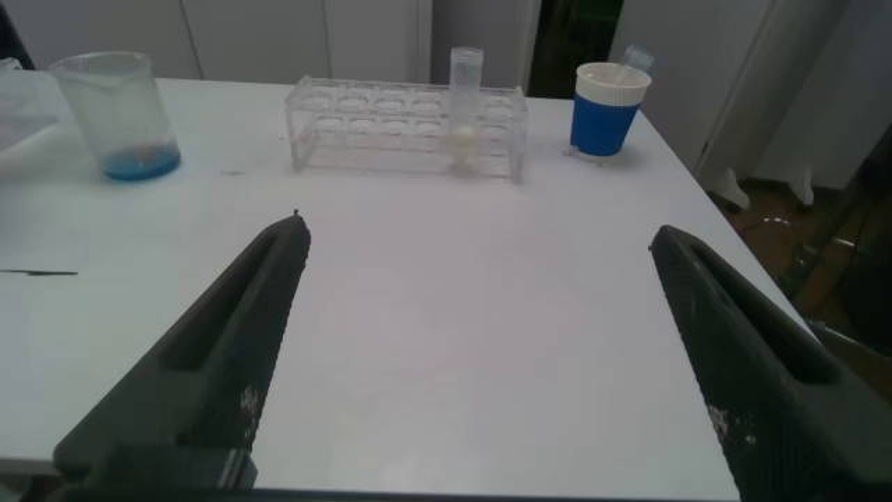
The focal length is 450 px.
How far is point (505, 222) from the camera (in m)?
0.417
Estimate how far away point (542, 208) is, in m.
0.438
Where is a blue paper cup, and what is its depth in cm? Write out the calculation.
Pixel: (611, 84)
Opposite edges: (605, 155), (615, 64)
Apparent span = √((615 − 605)² + (155 − 64)²) = 92 px
Real span ≈ 10.0 cm
Depth = focal length × real span ÷ apparent span = 450 × 10.0 ÷ 92 = 48.9 cm
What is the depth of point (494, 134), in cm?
48.1
